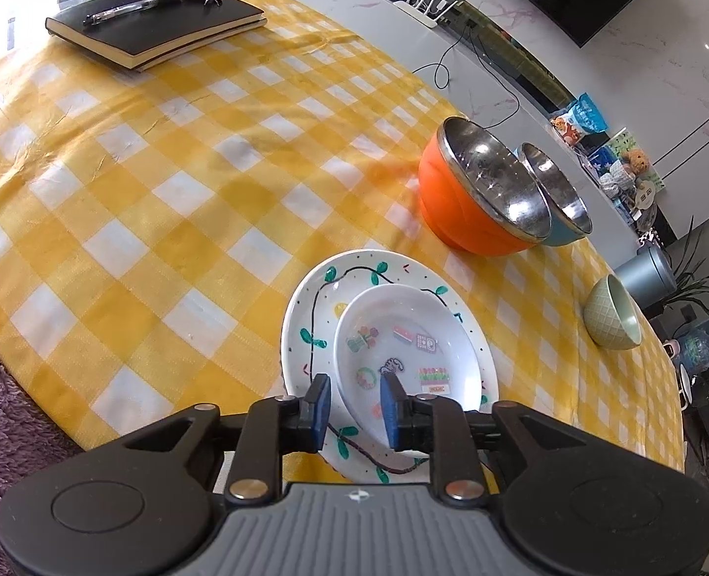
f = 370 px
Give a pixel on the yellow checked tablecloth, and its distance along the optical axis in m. (159,203), 0.190 m
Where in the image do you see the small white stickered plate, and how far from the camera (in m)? (406,355), 0.206 m
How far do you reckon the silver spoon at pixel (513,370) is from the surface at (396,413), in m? This image doesn't seem to have a silver spoon in it.
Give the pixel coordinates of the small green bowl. (610,318)
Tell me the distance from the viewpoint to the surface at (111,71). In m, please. That's 0.213 m.
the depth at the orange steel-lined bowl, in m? Somewhere near 0.238 m.
